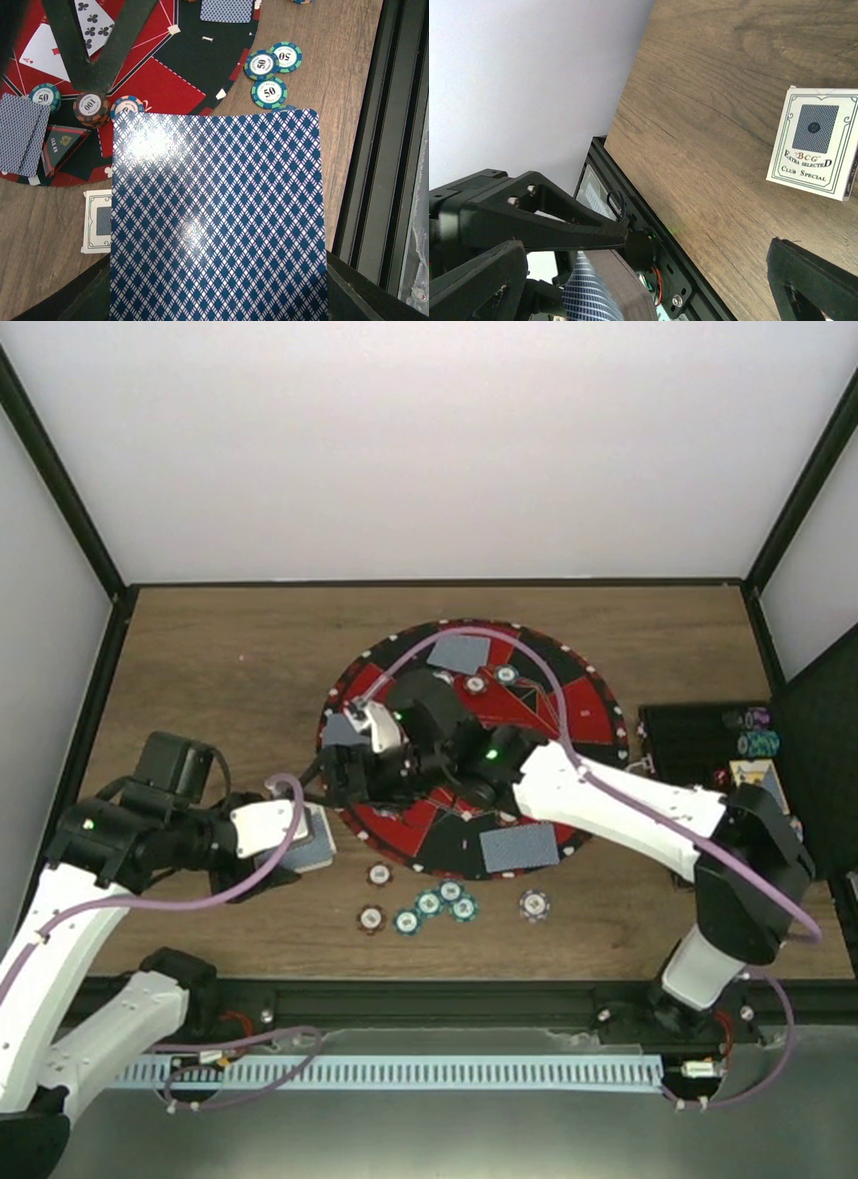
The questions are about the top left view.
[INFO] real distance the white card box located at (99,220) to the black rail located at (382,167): 29.9 centimeters.
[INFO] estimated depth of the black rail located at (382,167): 27.3 centimeters.
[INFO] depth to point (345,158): 27.8 centimeters.
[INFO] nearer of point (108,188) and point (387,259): Point (387,259).
